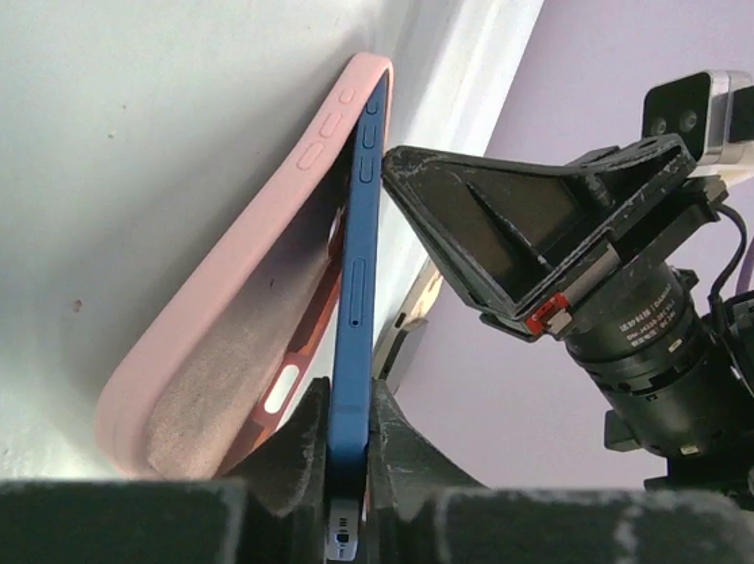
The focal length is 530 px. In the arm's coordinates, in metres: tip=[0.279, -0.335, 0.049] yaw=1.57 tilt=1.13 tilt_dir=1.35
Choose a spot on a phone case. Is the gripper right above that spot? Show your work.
Phone case: at (231, 351)
Where the gripper would land: (244, 343)
Error right in the picture: about -0.005 m
Error up in the picture: about 0.004 m
Picture right, in the arm's axes = (cos(yaw), sin(yaw)) = (cos(1.57), sin(1.57)) = (0.001, 1.000)
Picture up, in the arm's axes = (-sin(yaw), cos(yaw)) = (-1.000, 0.001)
Move = error right * picture right + error up * picture up = -0.005 * (0.001, 1.000) + 0.004 * (-1.000, 0.001) = (-0.004, -0.005) m
Goal = tip + move = (0.279, -0.335) + (-0.004, -0.005) = (0.275, -0.340) m
Length of the move = sqrt((-0.004)^2 + (-0.005)^2) = 0.006 m
Lined up (within 0.02 m)? 0.006 < 0.02, so yes
